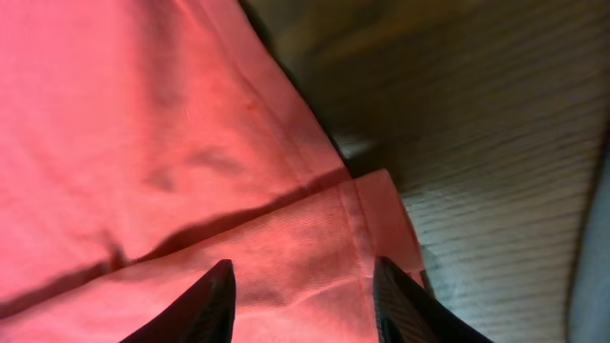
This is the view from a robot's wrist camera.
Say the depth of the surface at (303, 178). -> Maybe 12.4 centimeters.
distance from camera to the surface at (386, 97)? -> Approximately 10.8 centimeters.
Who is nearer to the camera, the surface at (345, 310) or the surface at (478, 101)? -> The surface at (478, 101).
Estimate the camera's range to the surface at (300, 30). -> It's roughly 10.7 centimeters from the lens.
